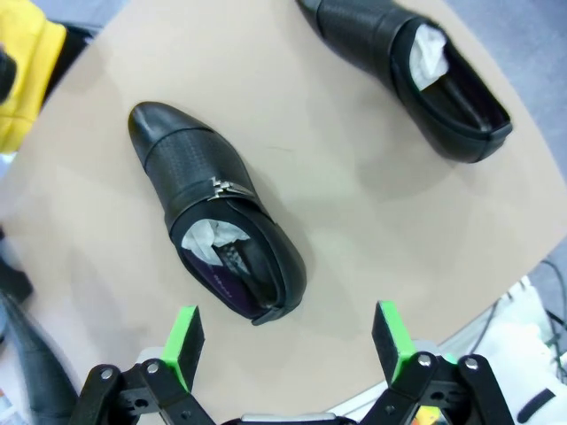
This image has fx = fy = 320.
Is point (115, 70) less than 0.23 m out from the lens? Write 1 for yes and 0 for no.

0

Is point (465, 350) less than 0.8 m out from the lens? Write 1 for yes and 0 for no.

1

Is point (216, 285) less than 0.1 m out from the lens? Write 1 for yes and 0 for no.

0

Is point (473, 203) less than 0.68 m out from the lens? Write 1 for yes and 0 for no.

1

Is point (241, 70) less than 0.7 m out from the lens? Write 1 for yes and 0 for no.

1

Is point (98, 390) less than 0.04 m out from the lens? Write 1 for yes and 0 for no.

0

